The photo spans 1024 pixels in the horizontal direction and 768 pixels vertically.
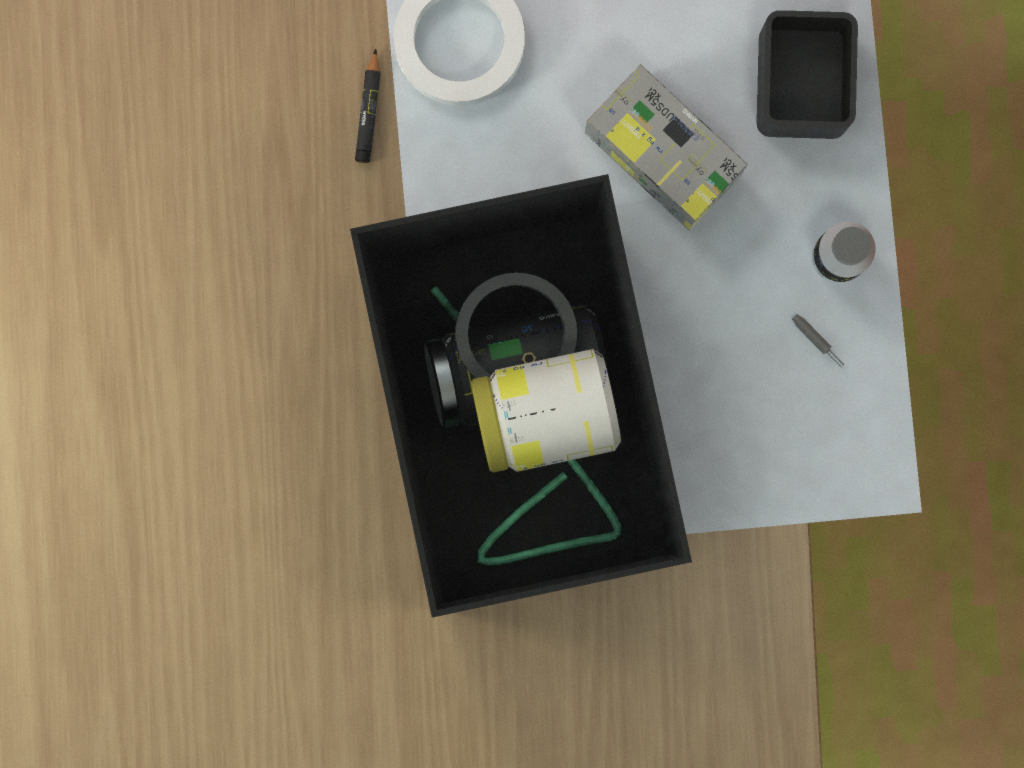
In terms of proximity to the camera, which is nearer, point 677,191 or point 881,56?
point 677,191

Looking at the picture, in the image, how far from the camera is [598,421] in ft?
6.857

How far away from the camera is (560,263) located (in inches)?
91.16

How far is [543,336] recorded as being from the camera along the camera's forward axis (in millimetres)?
2196

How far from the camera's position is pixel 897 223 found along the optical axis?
3.061m

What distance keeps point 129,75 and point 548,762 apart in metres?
0.672

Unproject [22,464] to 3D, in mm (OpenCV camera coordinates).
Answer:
(-408, 67, 2311)

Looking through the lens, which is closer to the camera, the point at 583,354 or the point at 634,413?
the point at 583,354

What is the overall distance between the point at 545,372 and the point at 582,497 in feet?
0.759

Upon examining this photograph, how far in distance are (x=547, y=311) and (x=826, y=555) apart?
90.8 cm

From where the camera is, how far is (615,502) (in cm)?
230.5

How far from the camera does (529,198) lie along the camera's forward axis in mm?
2110

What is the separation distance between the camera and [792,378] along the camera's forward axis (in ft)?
7.589

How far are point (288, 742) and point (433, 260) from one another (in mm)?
418

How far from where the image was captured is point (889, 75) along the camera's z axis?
3.069 meters

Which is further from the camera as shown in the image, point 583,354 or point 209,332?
point 209,332

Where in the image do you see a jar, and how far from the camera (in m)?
(546, 412), 2.087 m

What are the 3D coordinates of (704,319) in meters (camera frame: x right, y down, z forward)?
(0.161, -0.054, 2.316)
